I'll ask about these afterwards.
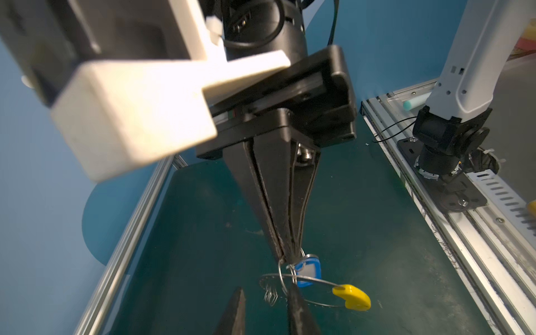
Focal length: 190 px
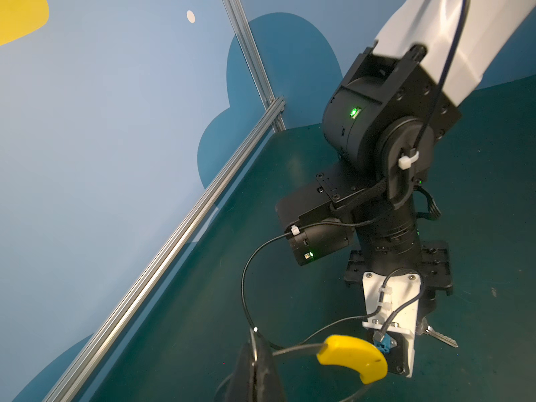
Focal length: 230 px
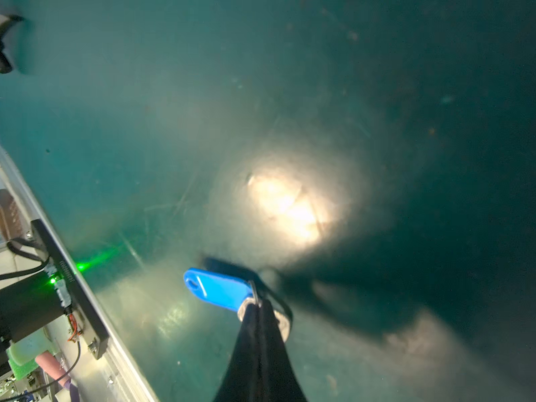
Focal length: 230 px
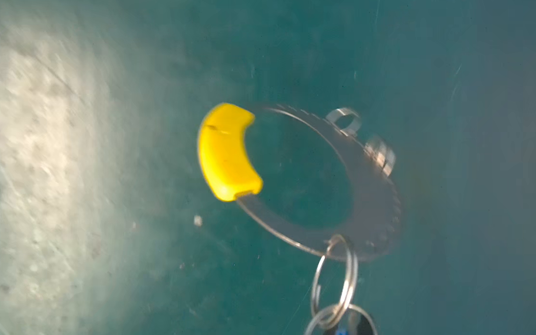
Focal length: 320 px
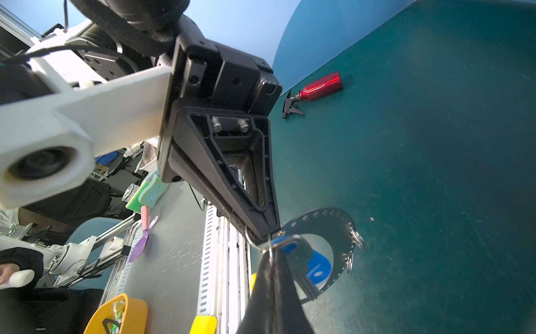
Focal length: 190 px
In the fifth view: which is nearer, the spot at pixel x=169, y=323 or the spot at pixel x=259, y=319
spot at pixel x=259, y=319
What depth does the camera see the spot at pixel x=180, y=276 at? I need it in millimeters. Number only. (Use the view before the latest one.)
240
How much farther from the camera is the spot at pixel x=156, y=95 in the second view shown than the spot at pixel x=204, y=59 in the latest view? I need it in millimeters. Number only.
421
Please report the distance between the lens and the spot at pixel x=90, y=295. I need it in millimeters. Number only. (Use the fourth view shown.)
238
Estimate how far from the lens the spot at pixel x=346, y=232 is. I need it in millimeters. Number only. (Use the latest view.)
120
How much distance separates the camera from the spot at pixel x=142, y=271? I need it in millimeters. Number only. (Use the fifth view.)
578
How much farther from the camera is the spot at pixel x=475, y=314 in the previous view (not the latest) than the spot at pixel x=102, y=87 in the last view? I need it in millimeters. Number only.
164
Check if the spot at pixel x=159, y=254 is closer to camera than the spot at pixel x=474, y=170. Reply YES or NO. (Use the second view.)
NO
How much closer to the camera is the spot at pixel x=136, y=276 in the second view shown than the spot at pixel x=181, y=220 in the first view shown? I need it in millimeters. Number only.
76
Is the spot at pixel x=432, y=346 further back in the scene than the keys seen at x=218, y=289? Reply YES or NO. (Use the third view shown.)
NO
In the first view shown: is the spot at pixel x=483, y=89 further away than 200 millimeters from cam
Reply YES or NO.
YES
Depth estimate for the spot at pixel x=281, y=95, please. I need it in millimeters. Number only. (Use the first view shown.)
104
